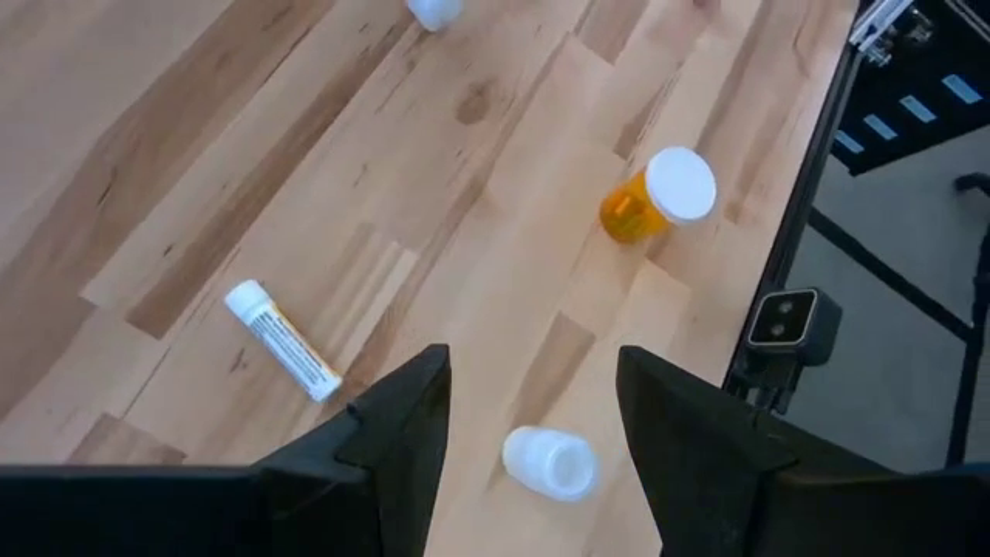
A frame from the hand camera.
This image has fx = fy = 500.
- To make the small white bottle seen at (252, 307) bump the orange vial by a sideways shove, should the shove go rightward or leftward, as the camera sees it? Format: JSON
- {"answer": "rightward"}
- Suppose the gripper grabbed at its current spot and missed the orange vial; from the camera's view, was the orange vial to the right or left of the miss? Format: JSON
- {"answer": "right"}
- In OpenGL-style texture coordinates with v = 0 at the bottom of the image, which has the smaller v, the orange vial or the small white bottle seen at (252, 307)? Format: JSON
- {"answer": "the small white bottle"}
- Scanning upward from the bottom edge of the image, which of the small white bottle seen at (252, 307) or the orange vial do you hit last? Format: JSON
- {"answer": "the orange vial"}
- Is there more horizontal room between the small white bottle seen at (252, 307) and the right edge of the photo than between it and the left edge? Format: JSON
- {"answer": "yes"}
